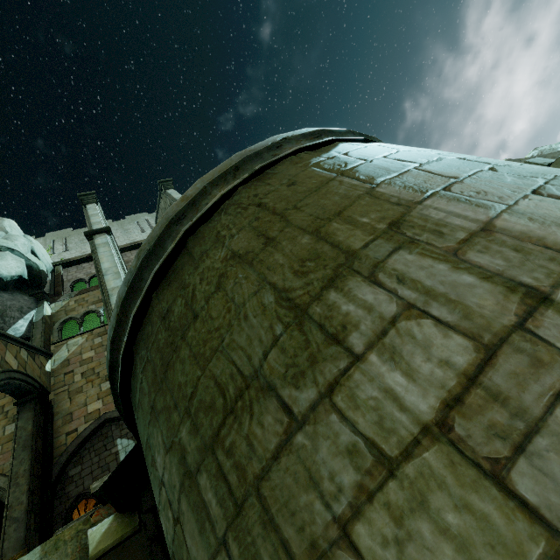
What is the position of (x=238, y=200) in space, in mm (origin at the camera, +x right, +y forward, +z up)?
(-380, 2559, 724)

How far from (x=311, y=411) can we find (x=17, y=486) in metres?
11.2

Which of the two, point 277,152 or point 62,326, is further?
point 62,326

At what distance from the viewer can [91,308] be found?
15.8 metres

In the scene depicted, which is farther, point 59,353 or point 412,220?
point 59,353

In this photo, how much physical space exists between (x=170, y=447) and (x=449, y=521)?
5.73ft

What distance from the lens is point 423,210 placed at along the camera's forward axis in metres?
1.67

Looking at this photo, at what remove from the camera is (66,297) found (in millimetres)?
16812

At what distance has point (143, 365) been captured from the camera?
100 inches

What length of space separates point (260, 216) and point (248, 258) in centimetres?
44

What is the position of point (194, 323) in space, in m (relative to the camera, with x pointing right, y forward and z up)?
(-0.64, 2.09, -0.32)

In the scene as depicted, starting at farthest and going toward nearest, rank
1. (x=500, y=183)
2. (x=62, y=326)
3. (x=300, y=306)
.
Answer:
(x=62, y=326), (x=500, y=183), (x=300, y=306)

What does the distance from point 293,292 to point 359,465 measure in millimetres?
896

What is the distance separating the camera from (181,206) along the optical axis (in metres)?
2.74

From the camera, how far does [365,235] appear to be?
168cm

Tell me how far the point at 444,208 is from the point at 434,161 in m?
0.79

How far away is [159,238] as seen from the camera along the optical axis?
2.72 metres

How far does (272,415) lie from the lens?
1413mm

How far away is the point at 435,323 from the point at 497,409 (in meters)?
0.37

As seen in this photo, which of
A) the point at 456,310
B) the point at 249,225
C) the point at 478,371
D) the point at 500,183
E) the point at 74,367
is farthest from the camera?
the point at 74,367

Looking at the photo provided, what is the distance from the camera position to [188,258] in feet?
8.23

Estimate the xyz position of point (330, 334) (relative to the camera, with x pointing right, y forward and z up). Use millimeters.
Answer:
(257, 1428, -279)

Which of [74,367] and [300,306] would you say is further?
[74,367]
